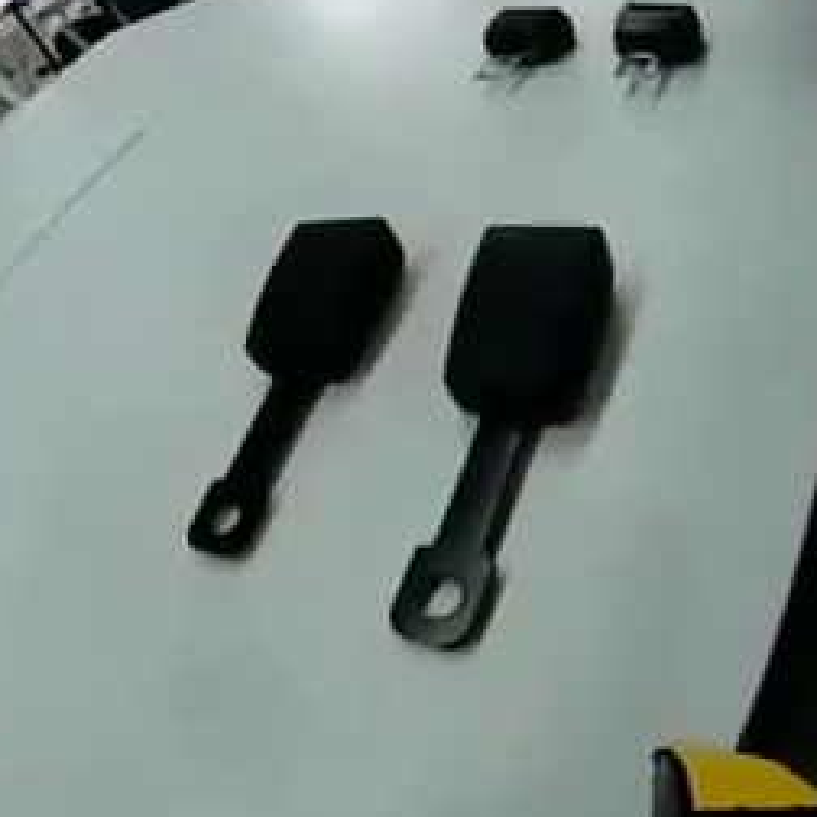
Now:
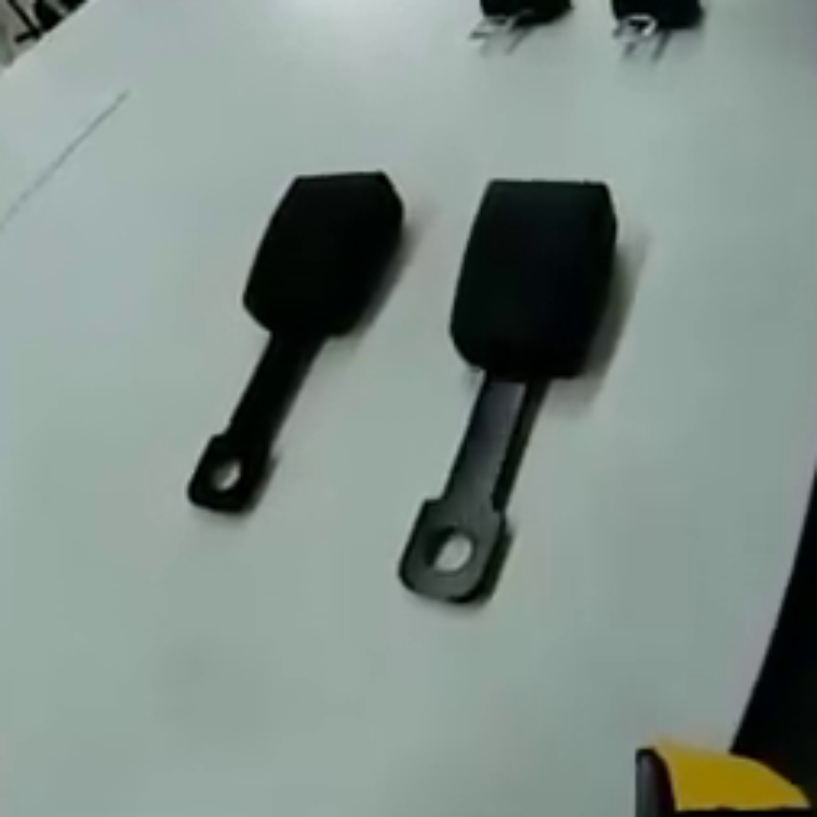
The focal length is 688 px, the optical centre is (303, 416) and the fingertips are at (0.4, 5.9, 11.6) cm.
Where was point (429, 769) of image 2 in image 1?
[419, 810]
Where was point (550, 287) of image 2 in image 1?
[545, 332]
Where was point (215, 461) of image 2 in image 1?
[215, 505]
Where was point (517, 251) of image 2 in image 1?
[512, 297]
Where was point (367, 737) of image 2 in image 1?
[359, 778]
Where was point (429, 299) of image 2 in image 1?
[426, 346]
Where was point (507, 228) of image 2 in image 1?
[502, 274]
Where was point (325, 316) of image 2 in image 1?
[325, 362]
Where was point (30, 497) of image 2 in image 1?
[39, 534]
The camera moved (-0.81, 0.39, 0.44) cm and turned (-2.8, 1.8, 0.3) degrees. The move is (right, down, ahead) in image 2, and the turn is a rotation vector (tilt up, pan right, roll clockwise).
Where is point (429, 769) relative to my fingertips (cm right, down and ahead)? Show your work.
Same point in image 1: (419, 810)
Lens distortion: large, but it mostly cancels out here
With the camera's turn undone = (419, 810) rotated by (2.8, -1.8, -0.3) degrees = (396, 764)
Parallax in x = 396 − 429 = -33 px
Pixels from centre = 396 − 303 = 93 px
Depth = (focal length × move right − pixels from centre × move ahead) / parallax = (688 × (-0.81) − 93 × 0.44) / (-33) = (-557.28 − 40.92) / (-33) = -598.2 / (-33) = 18.1 cm
Right of the camera ≈ 3.7 cm
Down from the camera ≈ 10.4 cm
Offset = (right, down, depth) − fingertips = (3.7, 10.4, 18.1) − (0.4, 5.9, 11.6) = (3.3, 4.5, 6.5) cm
Is that point where the fingertips would close? no
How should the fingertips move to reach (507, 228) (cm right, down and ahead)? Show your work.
Same point in image 1: (502, 274)
Lens distortion: small
With the camera's turn undone = (502, 274) rotated by (2.8, -1.8, -0.3) degrees = (480, 239)
Parallax in x = 480 − 507 = -27 px
Pixels from centre = 480 − 303 = 177 px
Depth = (focal length × move right − pixels from centre × move ahead) / parallax = (688 × (-0.81) − 177 × 0.44) / (-27) = (-557.28 − 77.88) / (-27) = -635.16 / (-27) = 23.5 cm
Right of the camera ≈ 7.4 cm
Down from the camera ≈ -6.8 cm
Offset = (right, down, depth) − fingertips = (7.4, -6.8, 23.5) − (0.4, 5.9, 11.6) = (7.0, -12.7, 11.9) cm
Is that point where the fingertips would close? no
